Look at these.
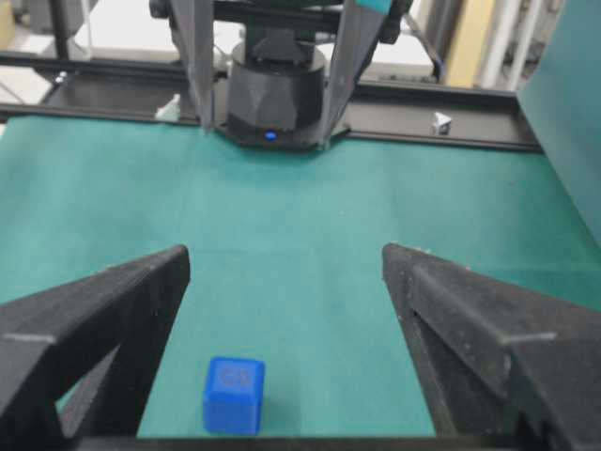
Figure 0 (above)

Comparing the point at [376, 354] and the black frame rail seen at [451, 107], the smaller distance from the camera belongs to the point at [376, 354].
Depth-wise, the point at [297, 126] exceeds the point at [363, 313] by 20.8 cm.
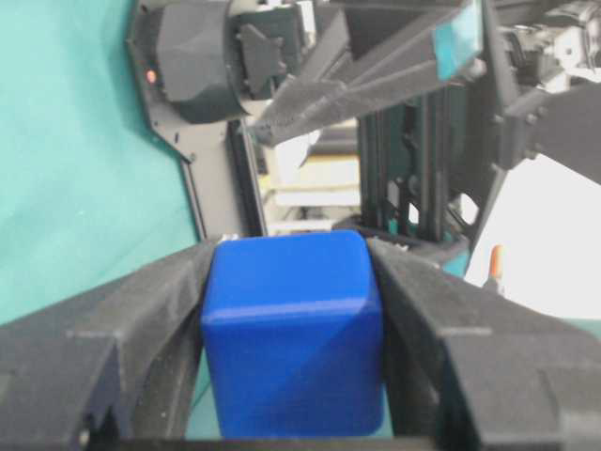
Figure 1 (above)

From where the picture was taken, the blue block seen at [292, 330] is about 13.3 cm away.
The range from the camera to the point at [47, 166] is 47.3 cm.
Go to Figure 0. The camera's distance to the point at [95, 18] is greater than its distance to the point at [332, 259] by 46.6 cm.
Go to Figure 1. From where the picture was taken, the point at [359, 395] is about 14.0 cm away.
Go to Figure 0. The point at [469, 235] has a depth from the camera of 63.2 cm.
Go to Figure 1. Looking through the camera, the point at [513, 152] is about 25.8 cm away.
